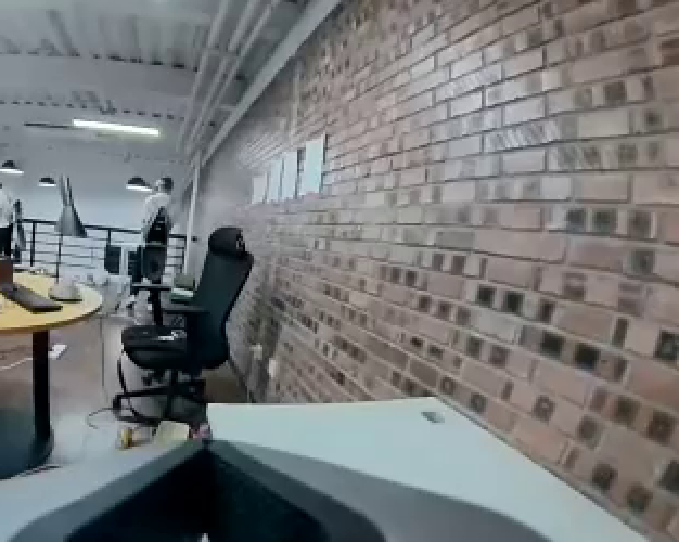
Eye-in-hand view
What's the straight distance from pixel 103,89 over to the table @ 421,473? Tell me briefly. 4.00 meters or so.
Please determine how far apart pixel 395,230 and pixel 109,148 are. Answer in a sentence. My estimate is 4.38 meters.
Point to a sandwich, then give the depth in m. I can't see the sandwich here.
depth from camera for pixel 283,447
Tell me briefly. Roughly 0.48 meters from the viewpoint.
